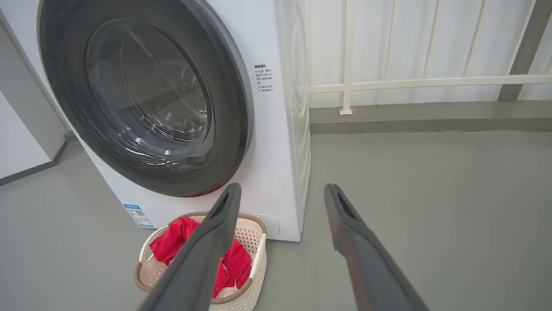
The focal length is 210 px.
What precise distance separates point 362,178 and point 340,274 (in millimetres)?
410

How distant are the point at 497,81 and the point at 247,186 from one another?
131.4 centimetres

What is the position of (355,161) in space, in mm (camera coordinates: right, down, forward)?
(356, 21, 920)

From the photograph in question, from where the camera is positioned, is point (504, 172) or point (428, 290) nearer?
point (428, 290)

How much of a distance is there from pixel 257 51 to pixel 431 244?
2.060 feet

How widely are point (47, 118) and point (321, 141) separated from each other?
1.878 metres

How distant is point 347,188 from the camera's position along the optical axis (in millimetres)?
780

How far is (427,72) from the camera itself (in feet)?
3.437

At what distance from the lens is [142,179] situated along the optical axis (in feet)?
1.734

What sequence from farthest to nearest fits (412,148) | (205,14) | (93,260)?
(412,148)
(93,260)
(205,14)

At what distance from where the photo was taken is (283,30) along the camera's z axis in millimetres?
348

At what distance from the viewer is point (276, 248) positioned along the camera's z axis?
0.605 meters

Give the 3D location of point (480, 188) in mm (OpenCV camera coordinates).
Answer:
(683, 106, 675)

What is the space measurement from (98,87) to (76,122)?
0.323ft

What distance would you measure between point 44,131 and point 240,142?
1.796 metres

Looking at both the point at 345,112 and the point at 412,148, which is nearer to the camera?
the point at 412,148

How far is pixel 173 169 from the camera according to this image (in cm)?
49.8

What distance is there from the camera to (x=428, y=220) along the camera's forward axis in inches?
23.95

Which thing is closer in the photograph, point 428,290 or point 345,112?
point 428,290

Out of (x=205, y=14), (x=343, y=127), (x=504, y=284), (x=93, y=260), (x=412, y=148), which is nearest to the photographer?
(x=205, y=14)

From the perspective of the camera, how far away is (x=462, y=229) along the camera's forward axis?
0.565 m

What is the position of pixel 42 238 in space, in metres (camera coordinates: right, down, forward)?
(-0.925, 0.325, 0.810)

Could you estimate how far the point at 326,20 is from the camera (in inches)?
40.61
